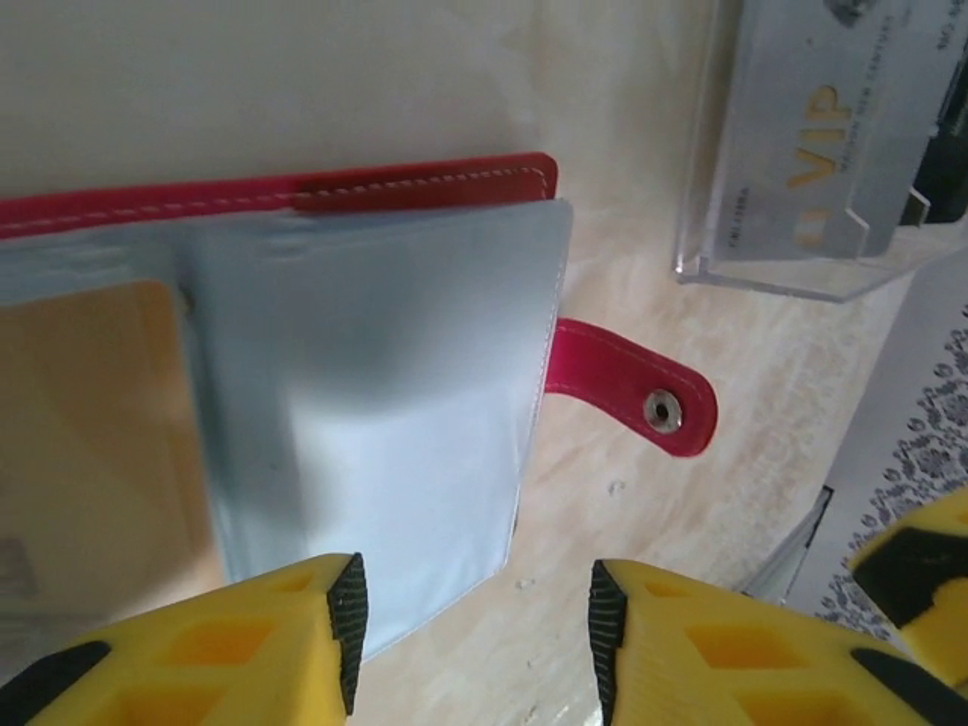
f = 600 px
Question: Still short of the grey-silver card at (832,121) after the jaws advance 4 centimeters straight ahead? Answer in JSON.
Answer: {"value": true}

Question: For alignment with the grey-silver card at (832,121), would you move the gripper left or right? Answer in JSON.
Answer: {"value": "right"}

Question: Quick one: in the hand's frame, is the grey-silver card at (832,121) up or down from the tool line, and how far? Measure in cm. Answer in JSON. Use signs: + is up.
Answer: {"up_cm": 6.2}

